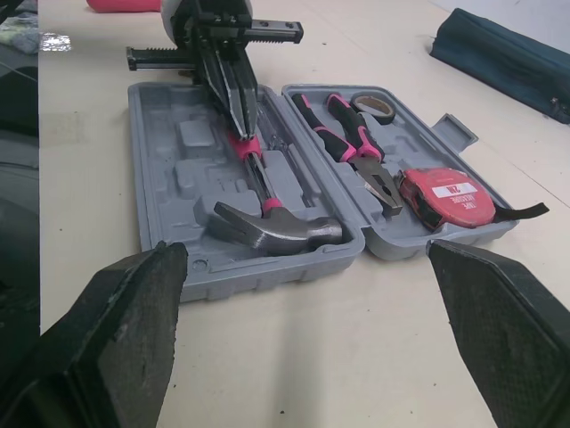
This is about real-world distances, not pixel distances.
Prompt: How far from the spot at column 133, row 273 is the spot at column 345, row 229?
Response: ~15.3 centimetres

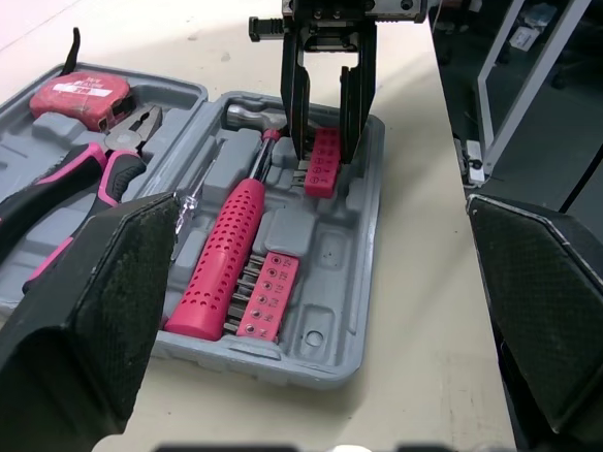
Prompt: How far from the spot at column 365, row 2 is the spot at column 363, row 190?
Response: ~9.9 centimetres

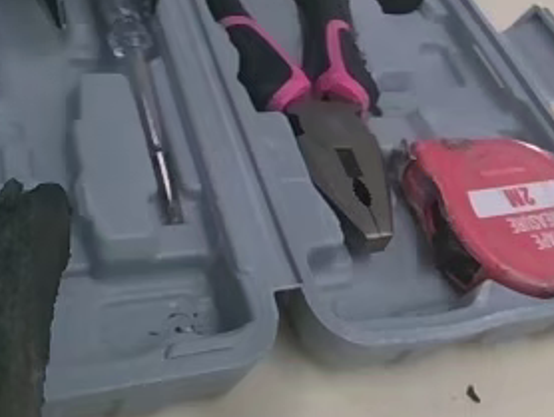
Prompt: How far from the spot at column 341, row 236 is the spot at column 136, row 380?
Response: ~7.3 centimetres

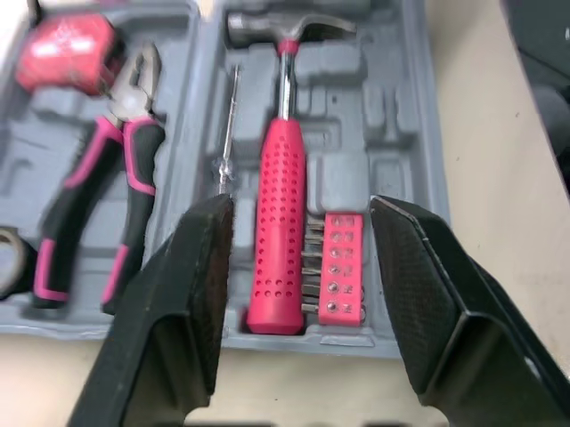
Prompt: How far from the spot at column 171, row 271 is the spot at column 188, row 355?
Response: ~1.6 centimetres

